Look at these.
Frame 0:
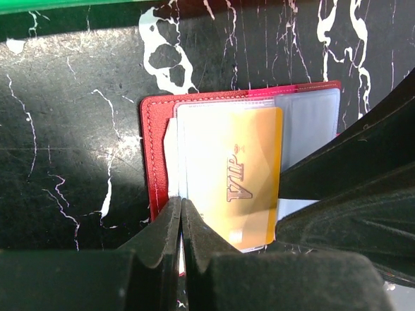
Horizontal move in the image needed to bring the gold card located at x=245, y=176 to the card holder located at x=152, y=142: left.
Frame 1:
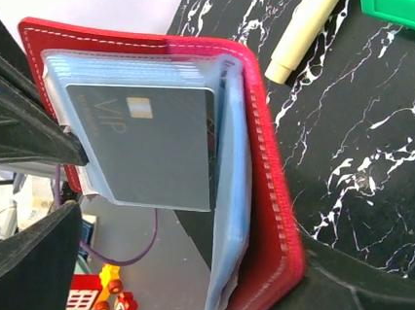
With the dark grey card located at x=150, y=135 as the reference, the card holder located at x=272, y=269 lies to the right in the picture.
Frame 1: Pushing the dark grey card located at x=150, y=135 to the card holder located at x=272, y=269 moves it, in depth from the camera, closer
